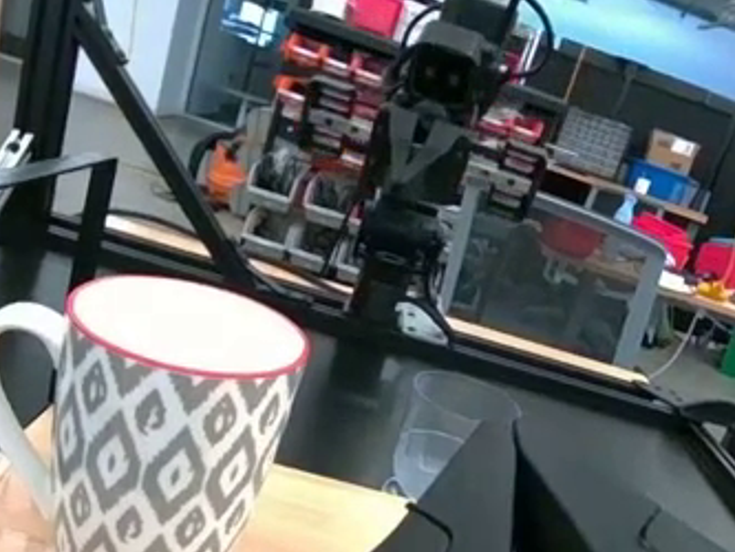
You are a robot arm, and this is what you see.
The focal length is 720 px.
Operator: What depth would a depth sensor at the camera report for the spot at pixel (378, 45) (m)?
Robot: About 2.21 m
Operator: Depth to the spot at pixel (674, 190), please. (Unit: m)
Robot: About 3.89 m
Operator: The spot at pixel (274, 294) or the spot at pixel (9, 27): which one is farther away from the camera?
Robot: The spot at pixel (9, 27)
Operator: Depth reading at the spot at pixel (590, 528) (m)?
Robot: About 0.07 m
Operator: Estimate the distance from the camera to the spot at pixel (201, 349). (Unit: m)
Robot: About 0.24 m
Operator: how far the spot at pixel (557, 314) from the spot at pixel (9, 27)
(Unit: m)
Robot: About 3.55 m
Operator: What's the spatial distance between the spot at pixel (378, 45) and the spot at pixel (274, 294) (m)?
Robot: About 1.63 m
Operator: Checking: how far is the spot at pixel (557, 314) from my camera right now (m)?
Robot: About 1.49 m
